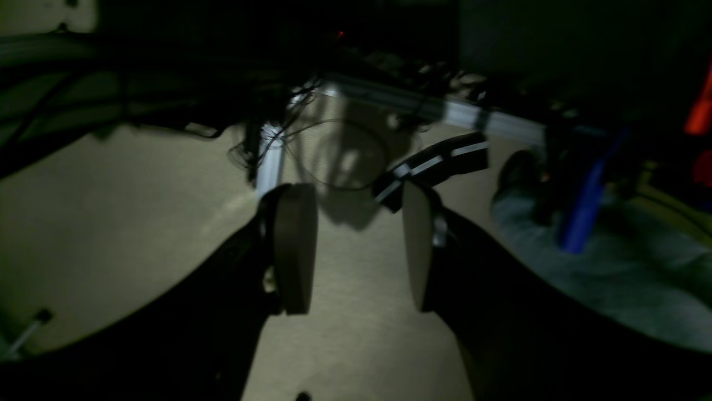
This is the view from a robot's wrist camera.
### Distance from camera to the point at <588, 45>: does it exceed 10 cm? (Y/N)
Y.

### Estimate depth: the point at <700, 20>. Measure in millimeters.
Approximately 176 mm.

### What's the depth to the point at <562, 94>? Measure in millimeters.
Approximately 209 mm.

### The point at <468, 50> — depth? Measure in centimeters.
Approximately 19.6 cm.

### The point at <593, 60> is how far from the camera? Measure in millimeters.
Approximately 196 mm.

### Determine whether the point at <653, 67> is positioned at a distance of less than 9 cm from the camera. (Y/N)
N.

